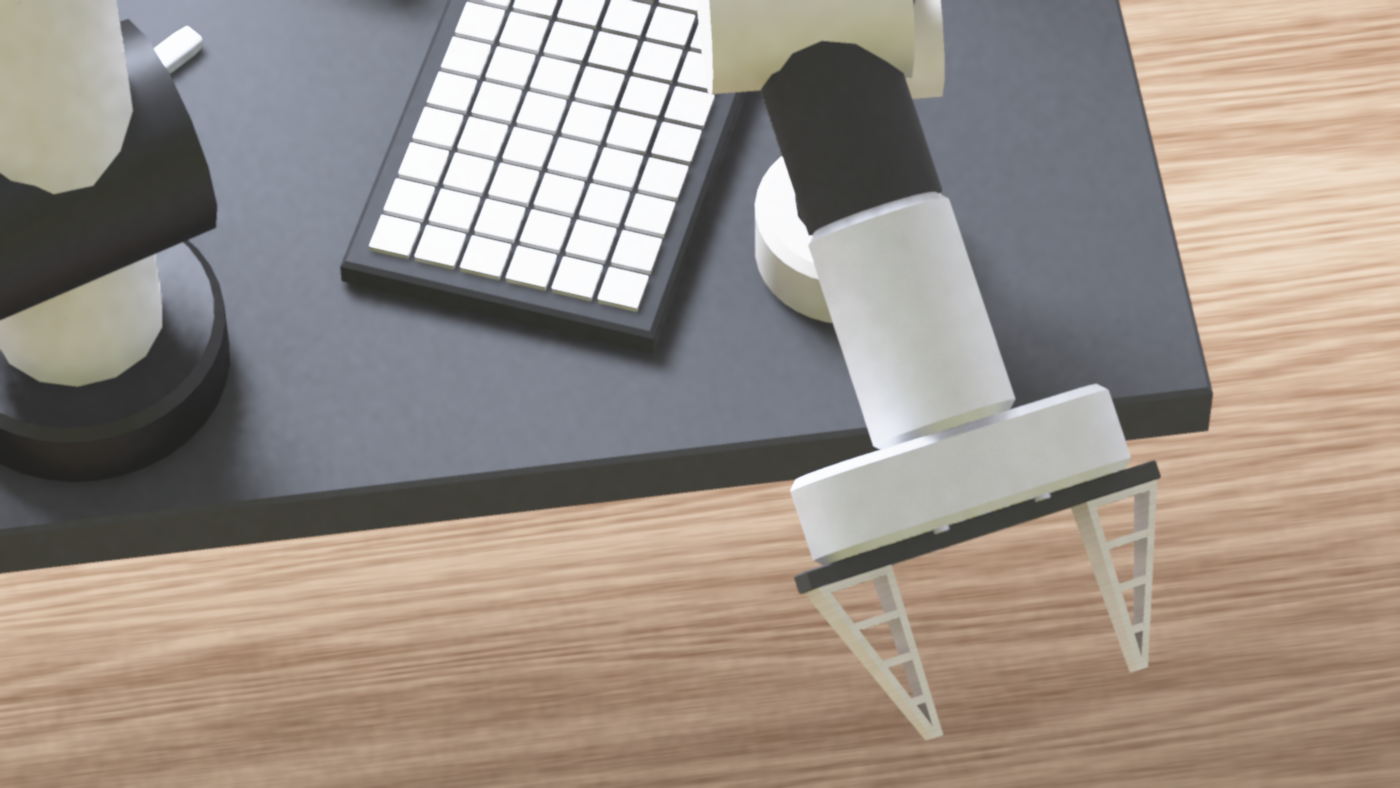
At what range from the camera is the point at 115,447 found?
208.9 centimetres

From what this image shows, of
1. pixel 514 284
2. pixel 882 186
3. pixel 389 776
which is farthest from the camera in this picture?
pixel 389 776

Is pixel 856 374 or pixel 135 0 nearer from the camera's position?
pixel 856 374

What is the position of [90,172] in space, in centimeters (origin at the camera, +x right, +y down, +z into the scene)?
(-22.5, -8.2, 199.2)

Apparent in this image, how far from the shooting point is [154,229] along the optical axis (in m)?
2.02

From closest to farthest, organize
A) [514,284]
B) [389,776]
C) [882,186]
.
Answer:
1. [882,186]
2. [514,284]
3. [389,776]

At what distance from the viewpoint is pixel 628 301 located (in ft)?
7.01

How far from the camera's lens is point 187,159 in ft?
6.59

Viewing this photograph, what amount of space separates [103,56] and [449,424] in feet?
0.81

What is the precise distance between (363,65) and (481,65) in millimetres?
54

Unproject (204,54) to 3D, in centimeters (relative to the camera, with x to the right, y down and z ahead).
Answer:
(-20.5, -14.0, 223.2)

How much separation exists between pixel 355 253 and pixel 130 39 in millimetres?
172

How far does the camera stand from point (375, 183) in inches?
85.68

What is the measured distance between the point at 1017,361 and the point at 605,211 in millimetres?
176

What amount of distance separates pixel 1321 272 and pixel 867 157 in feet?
4.83

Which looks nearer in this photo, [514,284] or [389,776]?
[514,284]

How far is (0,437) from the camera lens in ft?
6.86

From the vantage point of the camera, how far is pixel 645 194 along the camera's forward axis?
2.17 metres

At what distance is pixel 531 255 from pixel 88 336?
7.43 inches

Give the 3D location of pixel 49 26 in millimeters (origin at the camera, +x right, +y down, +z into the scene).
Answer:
(-231, -131, 1922)

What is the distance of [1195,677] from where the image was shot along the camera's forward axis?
2906 millimetres

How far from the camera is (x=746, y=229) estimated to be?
7.148 ft
